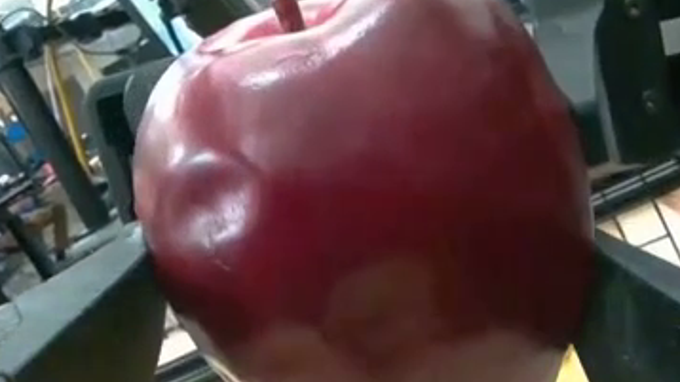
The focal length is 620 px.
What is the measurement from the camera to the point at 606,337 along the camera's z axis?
9.5 cm

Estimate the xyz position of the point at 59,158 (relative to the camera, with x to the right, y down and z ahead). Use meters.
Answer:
(-0.498, -0.057, 1.066)

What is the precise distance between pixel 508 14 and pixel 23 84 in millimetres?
1105

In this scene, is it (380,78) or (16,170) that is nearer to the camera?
(380,78)

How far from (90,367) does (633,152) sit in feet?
0.450

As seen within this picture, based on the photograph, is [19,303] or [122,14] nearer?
[19,303]

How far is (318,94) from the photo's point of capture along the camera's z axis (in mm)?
78

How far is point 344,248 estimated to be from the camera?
80 mm

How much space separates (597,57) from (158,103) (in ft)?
0.339

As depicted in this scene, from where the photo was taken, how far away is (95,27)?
1154 mm

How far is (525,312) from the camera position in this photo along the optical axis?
0.299ft

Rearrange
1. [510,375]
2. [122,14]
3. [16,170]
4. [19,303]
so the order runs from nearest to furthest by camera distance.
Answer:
[19,303] → [510,375] → [122,14] → [16,170]

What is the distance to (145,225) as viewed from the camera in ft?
0.305

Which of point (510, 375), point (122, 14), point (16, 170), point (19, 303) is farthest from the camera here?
point (16, 170)

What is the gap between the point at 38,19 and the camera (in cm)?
104.4

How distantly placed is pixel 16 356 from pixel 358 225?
4.1 centimetres

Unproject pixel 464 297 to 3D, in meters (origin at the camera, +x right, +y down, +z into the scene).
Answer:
(0.017, 0.014, 0.086)

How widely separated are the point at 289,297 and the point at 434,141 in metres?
0.028

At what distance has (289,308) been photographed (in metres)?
0.083

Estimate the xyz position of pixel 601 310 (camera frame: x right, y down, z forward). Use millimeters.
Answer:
(39, 18, 96)

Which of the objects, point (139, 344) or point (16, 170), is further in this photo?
point (16, 170)

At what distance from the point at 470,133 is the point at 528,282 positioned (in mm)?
24

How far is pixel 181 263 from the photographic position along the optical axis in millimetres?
86
